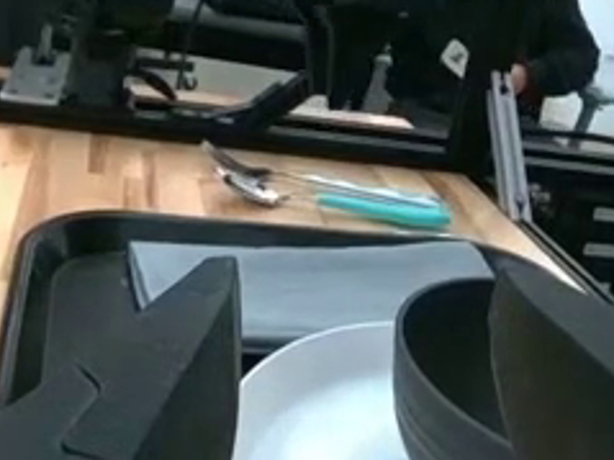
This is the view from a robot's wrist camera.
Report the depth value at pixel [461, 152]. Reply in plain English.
The distance between the lens and pixel [461, 152] is 0.840 m.
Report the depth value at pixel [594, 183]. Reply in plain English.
The distance between the lens and pixel [594, 183] is 0.867 m.
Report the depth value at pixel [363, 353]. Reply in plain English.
The distance between the lens and pixel [363, 353] is 0.438 m.
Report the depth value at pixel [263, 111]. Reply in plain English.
The distance between the lens and pixel [263, 111] is 0.804 m.
